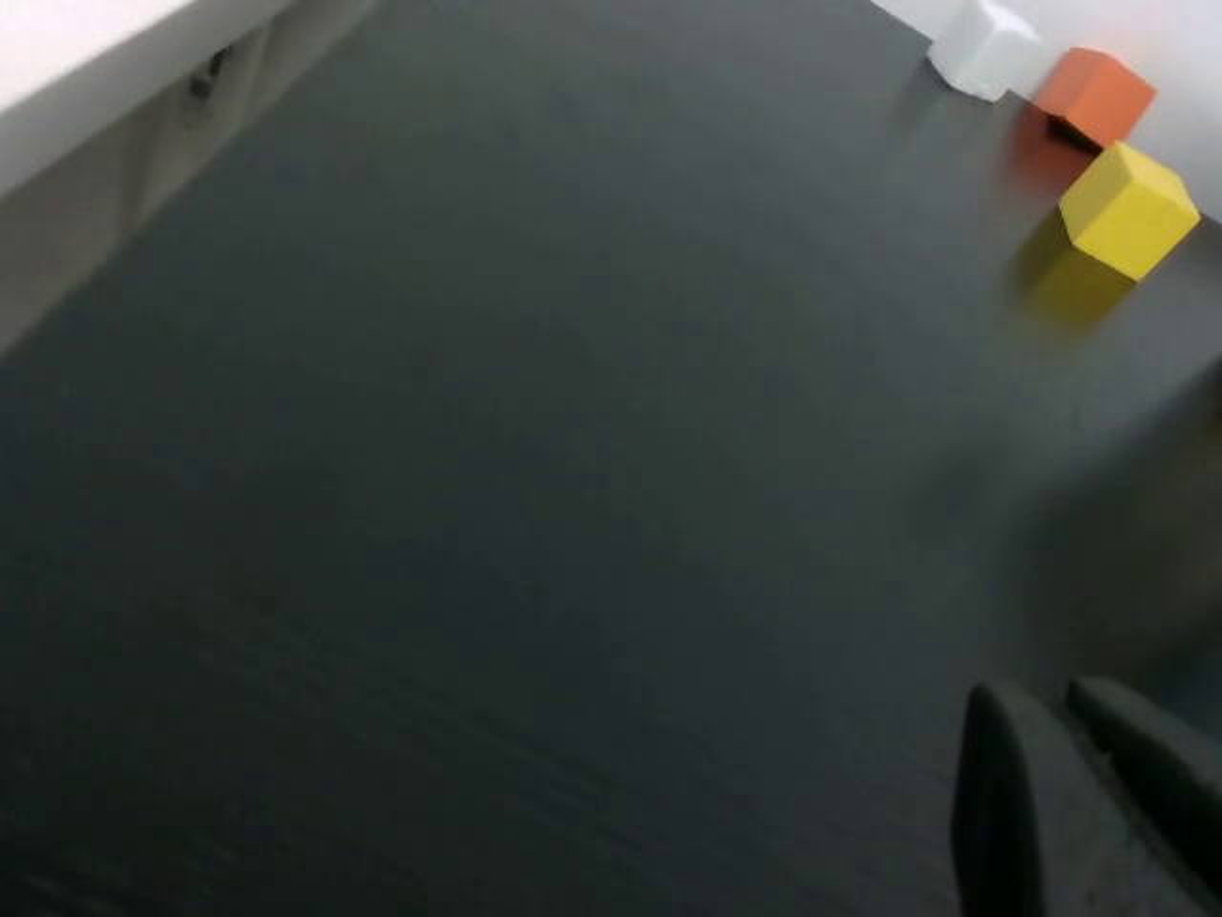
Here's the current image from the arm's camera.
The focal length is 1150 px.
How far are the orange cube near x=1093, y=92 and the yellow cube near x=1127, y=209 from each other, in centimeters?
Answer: 14.7 cm
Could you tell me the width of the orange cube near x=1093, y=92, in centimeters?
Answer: 5.0 cm
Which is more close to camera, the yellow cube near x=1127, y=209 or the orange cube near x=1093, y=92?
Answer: The yellow cube
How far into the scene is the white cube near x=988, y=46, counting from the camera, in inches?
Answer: 21.8 in
